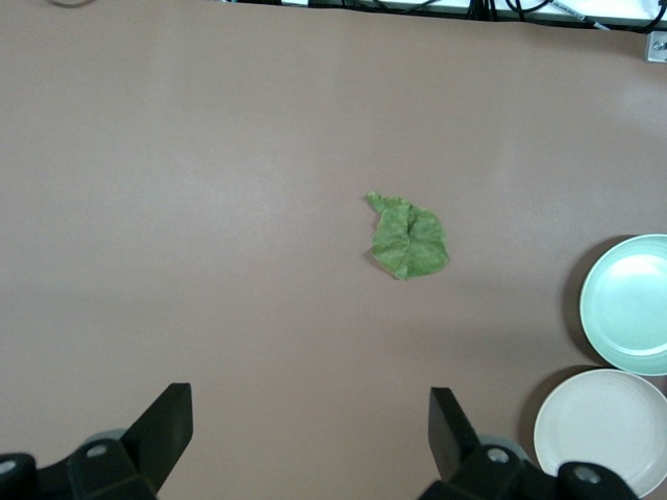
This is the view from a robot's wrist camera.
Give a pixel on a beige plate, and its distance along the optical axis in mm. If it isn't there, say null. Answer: [604, 430], 580 mm
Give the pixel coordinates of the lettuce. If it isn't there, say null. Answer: [408, 239]
